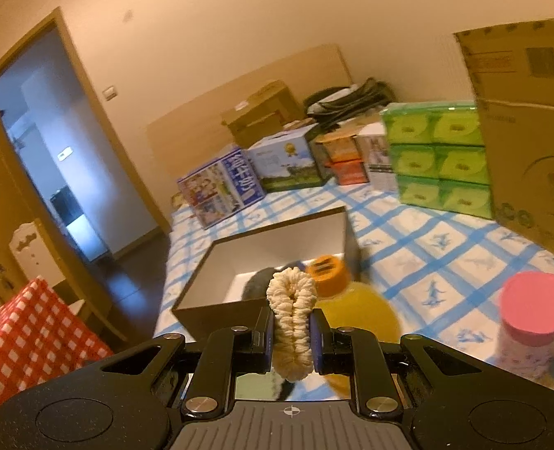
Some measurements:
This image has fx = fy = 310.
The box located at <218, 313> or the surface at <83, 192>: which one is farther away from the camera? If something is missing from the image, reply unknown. Checking the box located at <218, 313> against the surface at <83, 192>, the farther from the camera turns out to be the surface at <83, 192>.
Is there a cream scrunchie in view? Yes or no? Yes
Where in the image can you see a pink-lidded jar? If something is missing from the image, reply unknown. <533, 320>
